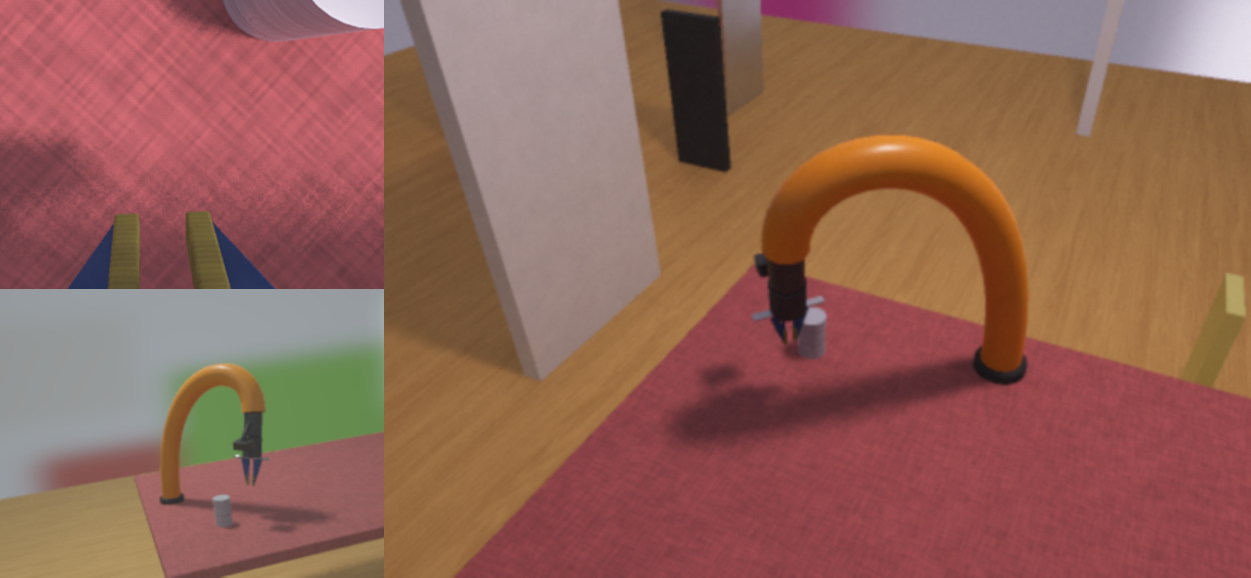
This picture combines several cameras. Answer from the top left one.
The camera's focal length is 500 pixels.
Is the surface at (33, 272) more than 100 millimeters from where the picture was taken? yes
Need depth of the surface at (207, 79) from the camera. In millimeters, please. Its depth is about 212 millimeters.
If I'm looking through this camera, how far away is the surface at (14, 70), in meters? It's 0.197 meters away.
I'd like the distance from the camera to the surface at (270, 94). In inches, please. It's roughly 8.6 inches from the lens.
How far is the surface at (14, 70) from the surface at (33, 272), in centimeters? I get 8.6 centimeters.
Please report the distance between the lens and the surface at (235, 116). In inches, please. It's about 8.5 inches away.
